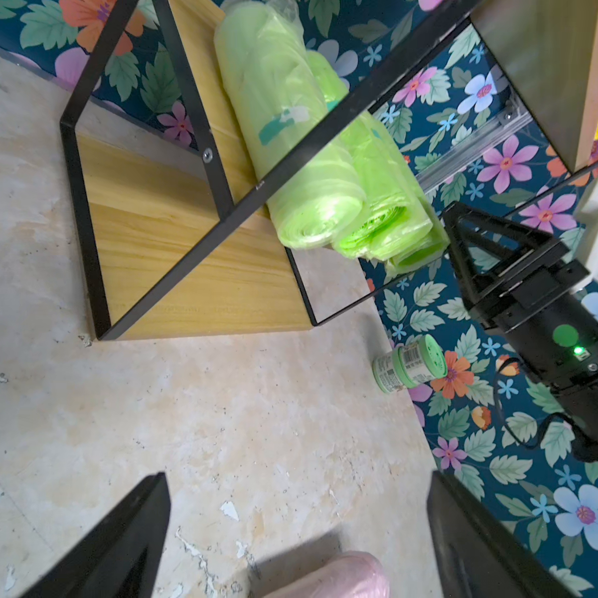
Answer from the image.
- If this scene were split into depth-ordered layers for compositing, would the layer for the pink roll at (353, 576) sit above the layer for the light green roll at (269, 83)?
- no
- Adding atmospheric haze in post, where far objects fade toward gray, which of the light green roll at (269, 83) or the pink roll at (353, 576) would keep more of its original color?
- the light green roll
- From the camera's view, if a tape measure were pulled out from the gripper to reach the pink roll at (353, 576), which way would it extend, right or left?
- right
